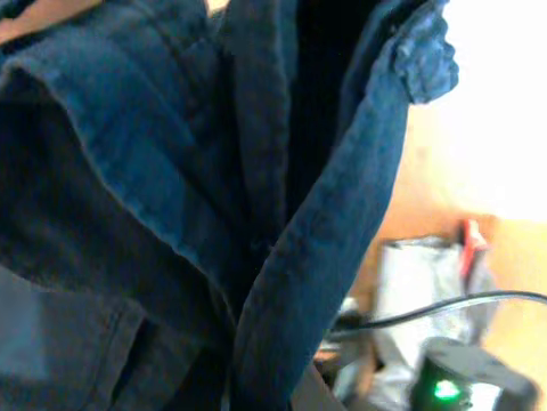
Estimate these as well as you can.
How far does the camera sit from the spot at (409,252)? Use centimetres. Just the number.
62.7

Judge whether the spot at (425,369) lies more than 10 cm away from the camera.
Yes.

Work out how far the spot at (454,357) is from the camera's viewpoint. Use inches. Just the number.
9.7

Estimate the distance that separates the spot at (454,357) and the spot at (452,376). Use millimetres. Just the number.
24

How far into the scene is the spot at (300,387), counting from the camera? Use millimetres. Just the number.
63

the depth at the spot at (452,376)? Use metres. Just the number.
0.226

